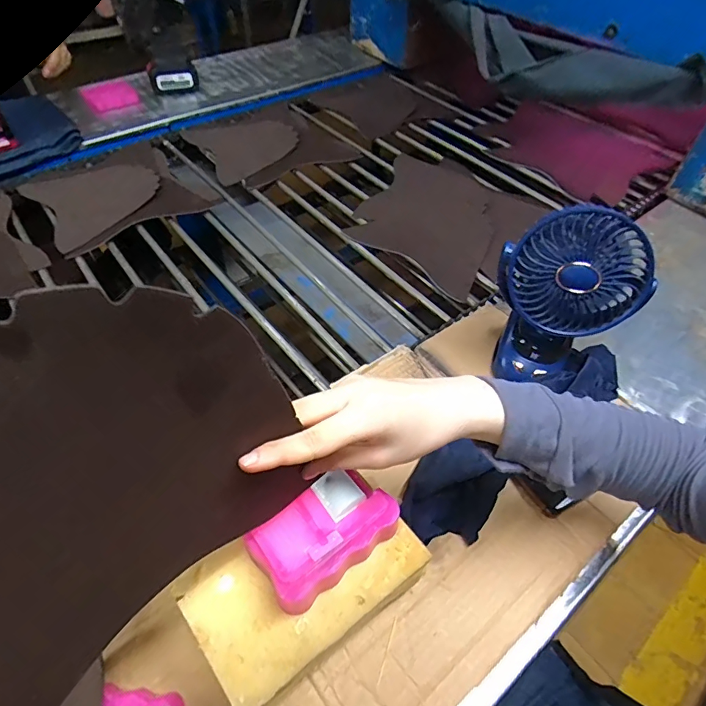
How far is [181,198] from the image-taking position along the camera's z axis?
2.830ft

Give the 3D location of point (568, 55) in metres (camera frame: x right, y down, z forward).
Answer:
(0.406, -0.561, 0.856)

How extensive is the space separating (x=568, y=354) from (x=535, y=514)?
213 millimetres

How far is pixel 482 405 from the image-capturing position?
31.9 cm

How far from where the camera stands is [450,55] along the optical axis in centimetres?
109.4

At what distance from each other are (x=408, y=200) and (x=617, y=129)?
655mm

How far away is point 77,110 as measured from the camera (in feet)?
3.384

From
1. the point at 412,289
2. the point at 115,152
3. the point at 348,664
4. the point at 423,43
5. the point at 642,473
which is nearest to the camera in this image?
the point at 642,473

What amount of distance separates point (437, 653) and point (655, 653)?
0.926 metres

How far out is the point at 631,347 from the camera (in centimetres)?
61.6

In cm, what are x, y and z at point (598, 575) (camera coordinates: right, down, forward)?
(24.2, 21.9, 44.6)

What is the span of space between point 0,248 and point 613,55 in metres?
1.096

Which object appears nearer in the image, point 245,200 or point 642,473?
point 642,473

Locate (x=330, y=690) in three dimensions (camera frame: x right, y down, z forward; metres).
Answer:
(-0.019, 0.287, 0.386)

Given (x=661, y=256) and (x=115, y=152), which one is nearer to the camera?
(x=661, y=256)

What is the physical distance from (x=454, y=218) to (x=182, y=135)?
0.655 metres

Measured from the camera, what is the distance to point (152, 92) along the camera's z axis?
1.124 metres

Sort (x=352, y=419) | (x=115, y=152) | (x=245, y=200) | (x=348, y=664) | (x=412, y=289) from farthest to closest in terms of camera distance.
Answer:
(x=115, y=152) > (x=245, y=200) > (x=412, y=289) > (x=348, y=664) > (x=352, y=419)

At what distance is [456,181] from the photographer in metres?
0.896

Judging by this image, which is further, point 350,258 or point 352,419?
point 350,258

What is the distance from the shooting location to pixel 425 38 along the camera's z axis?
1149 millimetres

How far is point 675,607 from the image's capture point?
105.2 cm

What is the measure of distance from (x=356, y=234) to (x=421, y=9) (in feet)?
2.270
